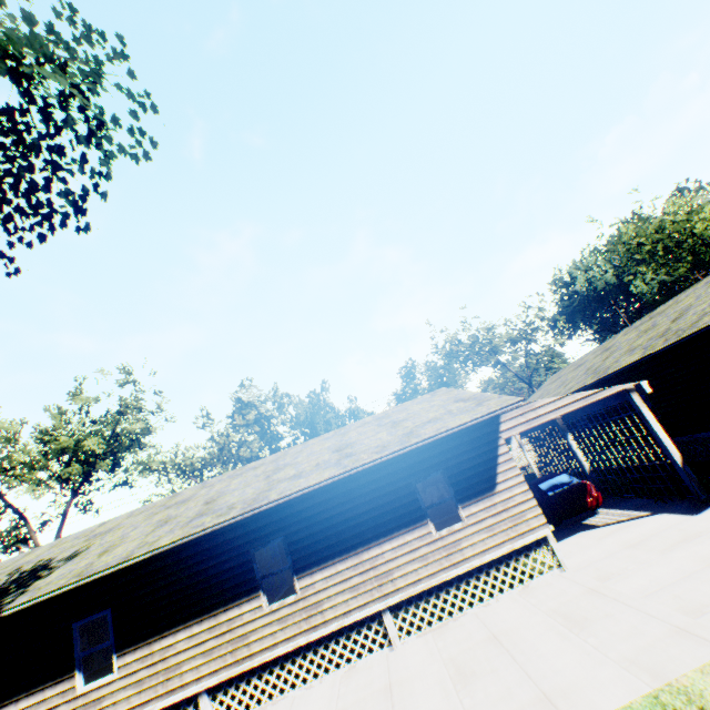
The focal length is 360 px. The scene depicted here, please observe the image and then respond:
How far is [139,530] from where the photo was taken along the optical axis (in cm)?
1138

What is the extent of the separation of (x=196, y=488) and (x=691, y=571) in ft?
50.8

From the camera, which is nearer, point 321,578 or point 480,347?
point 321,578

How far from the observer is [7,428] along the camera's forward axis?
67.8ft

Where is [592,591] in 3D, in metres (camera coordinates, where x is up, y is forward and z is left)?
(-5.34, 8.01, -5.37)

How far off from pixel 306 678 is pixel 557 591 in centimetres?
700

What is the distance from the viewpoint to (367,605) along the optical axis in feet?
31.2

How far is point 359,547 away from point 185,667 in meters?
5.31

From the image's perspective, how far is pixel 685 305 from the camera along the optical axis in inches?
594

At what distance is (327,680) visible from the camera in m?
9.01

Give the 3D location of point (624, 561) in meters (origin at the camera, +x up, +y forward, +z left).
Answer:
(-5.12, 8.78, -6.65)

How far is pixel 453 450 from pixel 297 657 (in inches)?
270

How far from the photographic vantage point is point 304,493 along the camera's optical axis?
31.3 feet

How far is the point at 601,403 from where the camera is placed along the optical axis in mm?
13336

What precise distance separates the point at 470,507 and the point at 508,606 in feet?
7.84

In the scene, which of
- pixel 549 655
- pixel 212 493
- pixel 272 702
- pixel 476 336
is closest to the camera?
pixel 549 655

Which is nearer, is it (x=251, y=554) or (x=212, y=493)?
(x=251, y=554)

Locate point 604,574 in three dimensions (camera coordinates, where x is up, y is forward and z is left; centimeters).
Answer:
(-530, 859, -603)

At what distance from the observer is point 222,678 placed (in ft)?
29.5

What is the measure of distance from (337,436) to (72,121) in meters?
12.2

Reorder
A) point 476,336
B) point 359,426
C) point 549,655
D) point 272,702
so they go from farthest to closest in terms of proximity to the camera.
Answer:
point 476,336 > point 359,426 > point 272,702 > point 549,655

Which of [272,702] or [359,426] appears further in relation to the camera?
[359,426]

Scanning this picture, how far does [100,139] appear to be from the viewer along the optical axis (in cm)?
852
